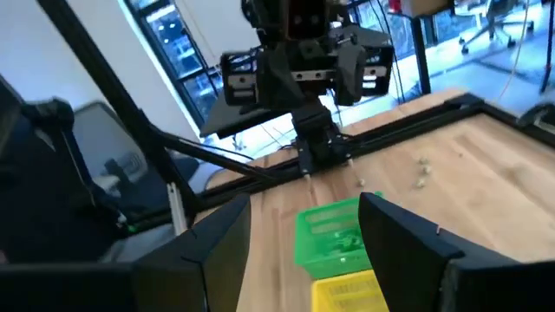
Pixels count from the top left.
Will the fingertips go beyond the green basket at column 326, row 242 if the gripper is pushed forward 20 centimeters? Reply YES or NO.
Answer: NO.
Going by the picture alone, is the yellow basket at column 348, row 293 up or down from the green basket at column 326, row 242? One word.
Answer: Down.
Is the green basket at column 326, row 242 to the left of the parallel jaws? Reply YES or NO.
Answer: NO.
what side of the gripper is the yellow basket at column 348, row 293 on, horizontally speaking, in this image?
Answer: Right.
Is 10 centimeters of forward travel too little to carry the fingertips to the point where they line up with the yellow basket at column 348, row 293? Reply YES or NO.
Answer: YES.
